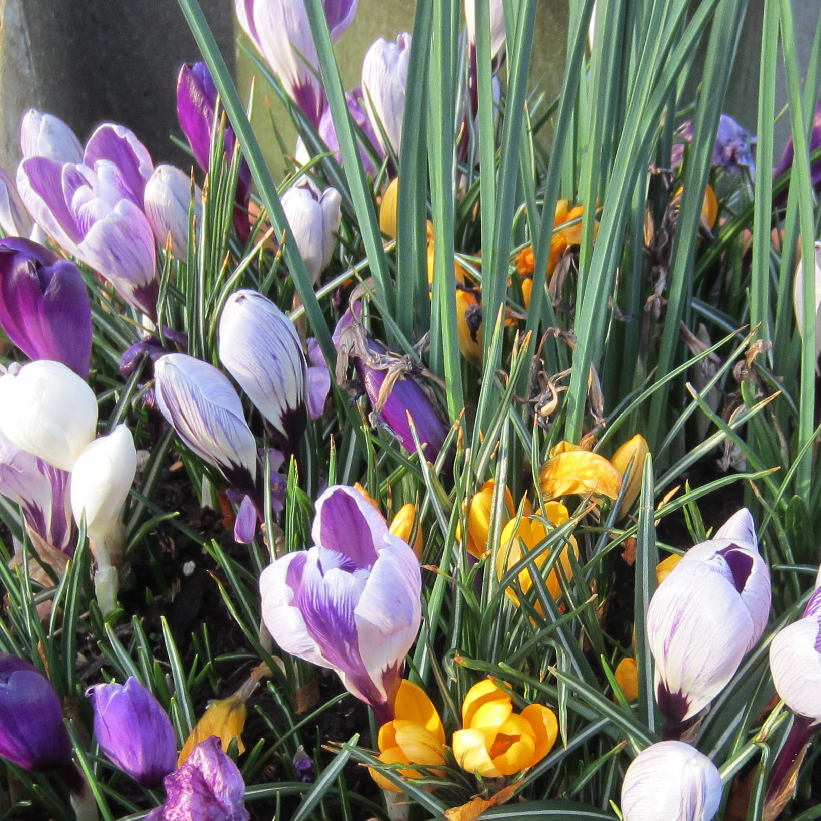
Along its longest axis, the striped purple and white crocus seen at (x=348, y=599) measures 2.3 inches.
The breadth of the striped purple and white crocus seen at (x=348, y=599) is about 1.6 inches.
From where the picture was taken, the striped purple and white crocus seen at (x=348, y=599) is about 15.9 inches away.
